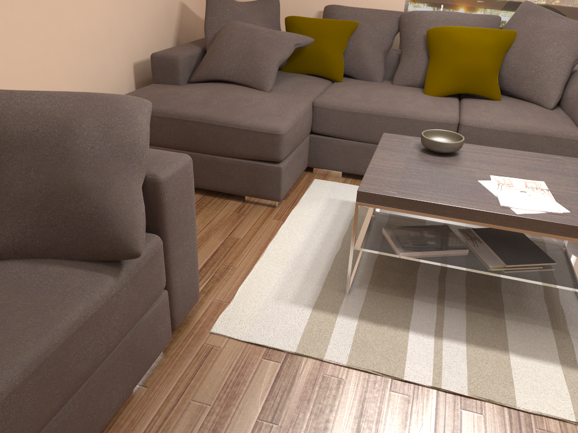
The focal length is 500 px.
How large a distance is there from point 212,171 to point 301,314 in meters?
1.33

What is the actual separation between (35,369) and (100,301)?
276 mm

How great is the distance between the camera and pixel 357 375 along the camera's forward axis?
6.44 feet

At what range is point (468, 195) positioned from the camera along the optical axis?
84.9 inches

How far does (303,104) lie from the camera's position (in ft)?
11.1

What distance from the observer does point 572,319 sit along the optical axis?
2317mm

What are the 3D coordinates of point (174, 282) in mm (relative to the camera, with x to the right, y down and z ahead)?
(-448, 258, 1951)

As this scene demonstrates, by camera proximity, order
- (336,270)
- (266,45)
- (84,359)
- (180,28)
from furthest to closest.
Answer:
(180,28) > (266,45) > (336,270) > (84,359)

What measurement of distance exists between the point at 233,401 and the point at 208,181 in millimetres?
1732

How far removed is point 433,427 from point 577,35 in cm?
293

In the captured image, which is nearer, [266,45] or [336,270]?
[336,270]

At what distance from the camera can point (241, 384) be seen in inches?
74.6

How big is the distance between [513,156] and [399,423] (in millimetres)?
1563

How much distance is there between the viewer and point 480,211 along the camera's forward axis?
6.70ft

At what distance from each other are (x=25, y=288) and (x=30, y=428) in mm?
386

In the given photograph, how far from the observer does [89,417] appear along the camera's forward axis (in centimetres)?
154

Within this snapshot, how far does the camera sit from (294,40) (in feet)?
12.1

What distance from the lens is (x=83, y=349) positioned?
1428 mm

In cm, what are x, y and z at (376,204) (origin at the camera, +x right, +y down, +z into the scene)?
(38, -5, 216)

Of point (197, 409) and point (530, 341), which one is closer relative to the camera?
point (197, 409)

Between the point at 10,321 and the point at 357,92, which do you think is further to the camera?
the point at 357,92

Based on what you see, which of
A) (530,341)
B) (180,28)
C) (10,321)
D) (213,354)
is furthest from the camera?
(180,28)

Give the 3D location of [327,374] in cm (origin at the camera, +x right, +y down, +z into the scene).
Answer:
(15, 62, 196)
